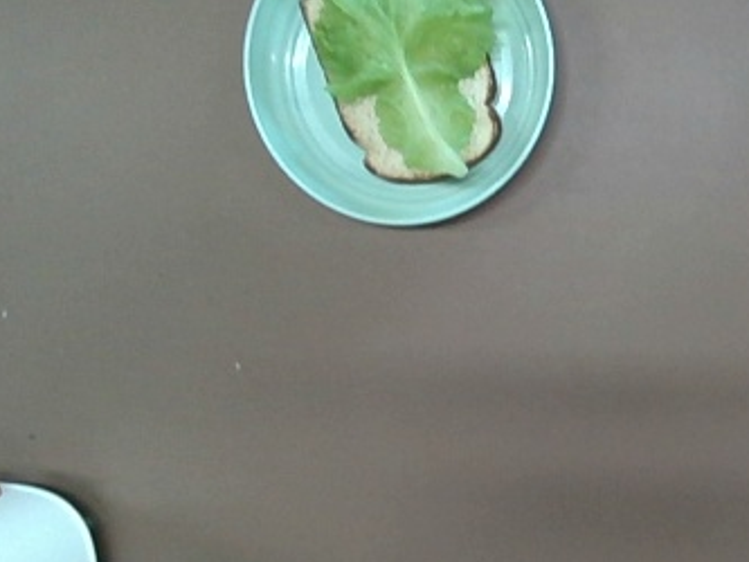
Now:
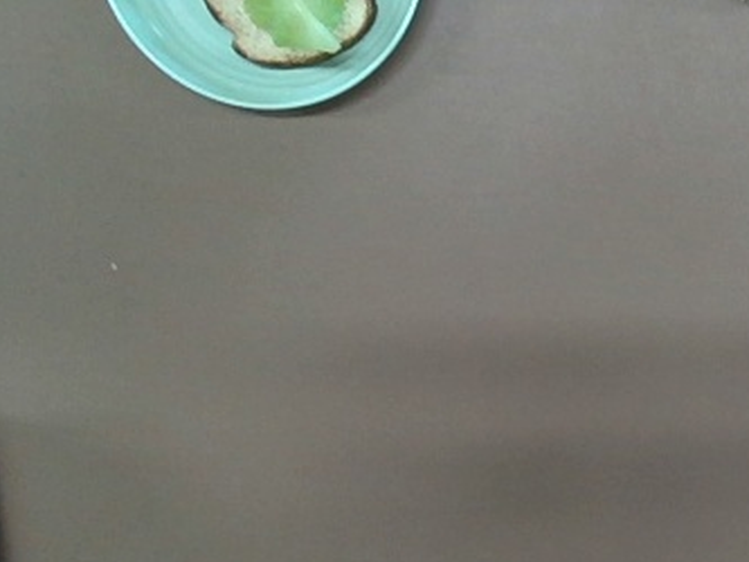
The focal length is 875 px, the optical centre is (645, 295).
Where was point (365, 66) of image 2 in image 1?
[488, 185]
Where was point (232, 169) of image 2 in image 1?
[355, 278]
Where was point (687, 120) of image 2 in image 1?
out of view
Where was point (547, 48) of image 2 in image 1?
[665, 171]
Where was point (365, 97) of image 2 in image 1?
[486, 214]
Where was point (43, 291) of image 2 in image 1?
[171, 386]
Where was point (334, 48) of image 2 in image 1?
[460, 170]
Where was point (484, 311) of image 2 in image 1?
[590, 427]
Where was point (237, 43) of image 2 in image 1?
[368, 160]
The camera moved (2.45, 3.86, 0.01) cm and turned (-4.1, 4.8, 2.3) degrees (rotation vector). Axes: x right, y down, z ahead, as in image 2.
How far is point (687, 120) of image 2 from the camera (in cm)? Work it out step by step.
Same point in image 1: out of view, so can't triangulate
Depth by eye ≈ 56.9 cm
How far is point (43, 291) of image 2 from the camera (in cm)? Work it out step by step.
Same point in image 1: (171, 386)
Lens distortion: too large to triangulate
Depth by eye ≈ 57.6 cm
